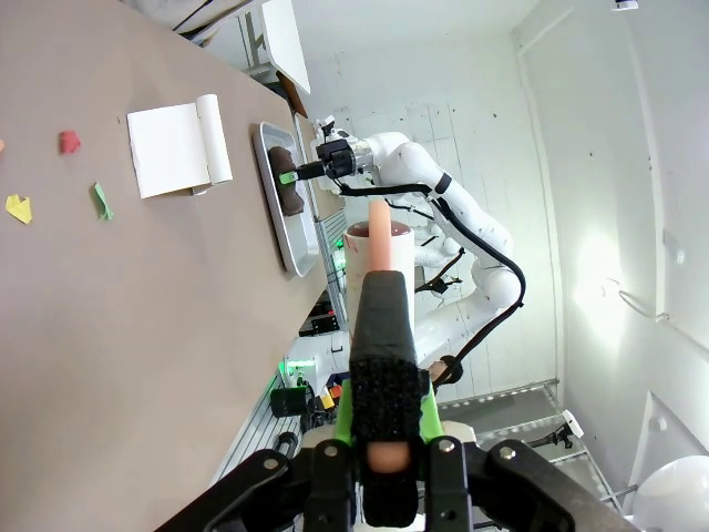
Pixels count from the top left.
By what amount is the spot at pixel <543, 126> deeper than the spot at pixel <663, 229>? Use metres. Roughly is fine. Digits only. 1.4
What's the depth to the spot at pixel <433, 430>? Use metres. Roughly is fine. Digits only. 0.1
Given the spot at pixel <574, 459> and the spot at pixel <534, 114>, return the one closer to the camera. spot at pixel <574, 459>
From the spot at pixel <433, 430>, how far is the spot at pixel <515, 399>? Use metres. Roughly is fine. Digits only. 4.6
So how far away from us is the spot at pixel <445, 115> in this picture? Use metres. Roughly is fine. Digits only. 3.7
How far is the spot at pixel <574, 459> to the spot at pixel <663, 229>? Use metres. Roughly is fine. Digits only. 2.1
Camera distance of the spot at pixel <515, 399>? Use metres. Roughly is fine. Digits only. 4.1
